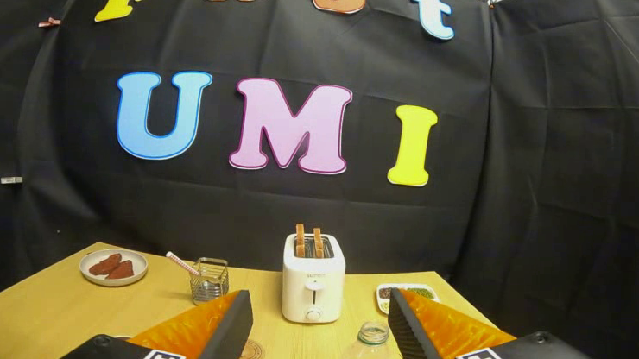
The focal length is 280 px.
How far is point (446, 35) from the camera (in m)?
0.890
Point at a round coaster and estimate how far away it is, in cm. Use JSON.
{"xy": [253, 351], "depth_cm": 39.8}
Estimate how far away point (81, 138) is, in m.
0.703
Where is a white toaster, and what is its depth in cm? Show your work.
Pixel: (311, 273)
Opposite edges: (282, 278), (344, 278)
Span in the image = 344 − 282 = 62 px
Physical span ≈ 11.7 cm
Depth = focal length × physical span ÷ span in the image = 280 × 11.7 ÷ 62 = 52.8 cm
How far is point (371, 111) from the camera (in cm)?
86.2
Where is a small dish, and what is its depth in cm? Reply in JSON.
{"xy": [96, 256], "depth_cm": 58.5}
